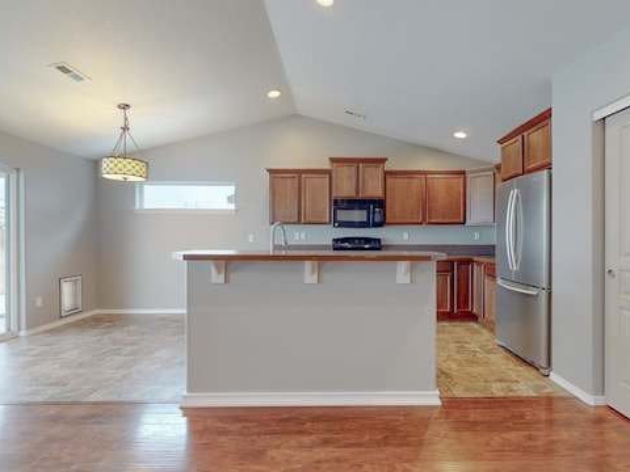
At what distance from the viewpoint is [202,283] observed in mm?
2580

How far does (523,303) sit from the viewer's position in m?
3.17

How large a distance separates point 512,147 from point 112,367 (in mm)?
4342

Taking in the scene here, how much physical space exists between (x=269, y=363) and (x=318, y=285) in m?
0.64

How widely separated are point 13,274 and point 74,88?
2453 mm

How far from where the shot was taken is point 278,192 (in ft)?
17.7

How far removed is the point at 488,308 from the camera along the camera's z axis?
4494mm

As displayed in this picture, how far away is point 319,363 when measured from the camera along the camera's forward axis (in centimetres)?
255

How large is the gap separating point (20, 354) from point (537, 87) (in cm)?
557

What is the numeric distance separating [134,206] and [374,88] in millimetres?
4036

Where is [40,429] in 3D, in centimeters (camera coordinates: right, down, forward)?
(-168, 119, 238)

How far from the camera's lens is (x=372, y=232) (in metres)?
5.63

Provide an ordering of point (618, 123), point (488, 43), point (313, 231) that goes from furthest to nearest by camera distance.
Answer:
point (313, 231), point (488, 43), point (618, 123)

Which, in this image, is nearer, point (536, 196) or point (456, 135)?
point (536, 196)

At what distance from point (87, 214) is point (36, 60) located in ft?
9.65

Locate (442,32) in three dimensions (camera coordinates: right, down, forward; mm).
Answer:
(967, -1532, 2654)

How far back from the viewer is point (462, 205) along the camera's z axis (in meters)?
5.26

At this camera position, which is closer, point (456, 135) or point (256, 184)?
point (456, 135)

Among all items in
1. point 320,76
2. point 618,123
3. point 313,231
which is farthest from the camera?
point 313,231

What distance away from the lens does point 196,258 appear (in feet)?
8.20

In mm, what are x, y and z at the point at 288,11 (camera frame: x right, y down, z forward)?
(-206, -1818, 2959)

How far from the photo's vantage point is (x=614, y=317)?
7.39 feet

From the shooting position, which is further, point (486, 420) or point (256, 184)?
point (256, 184)
